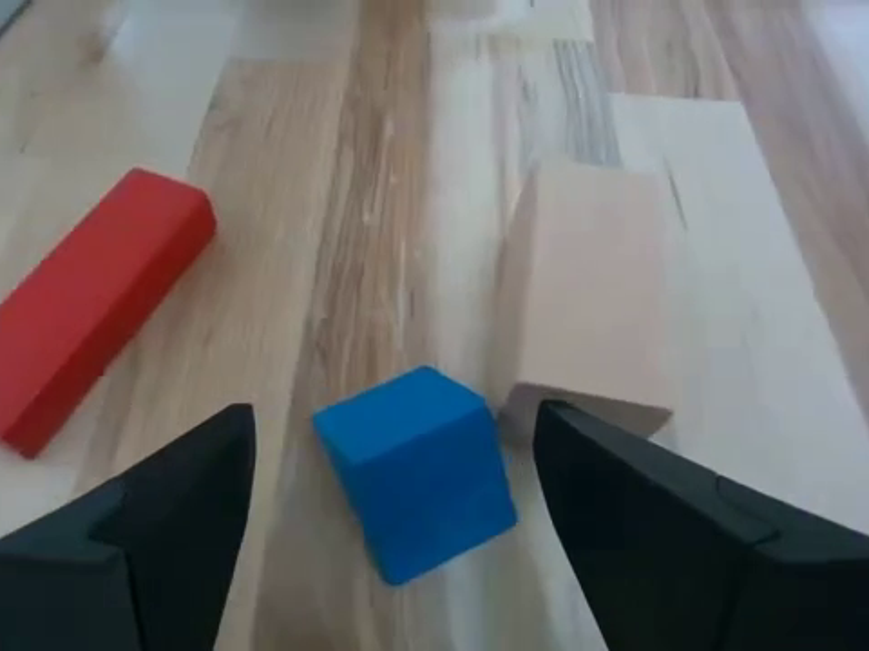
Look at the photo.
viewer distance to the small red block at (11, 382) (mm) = 117
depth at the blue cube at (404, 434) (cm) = 10.1
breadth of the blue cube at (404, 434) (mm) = 28
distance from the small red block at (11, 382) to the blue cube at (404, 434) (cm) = 7.9
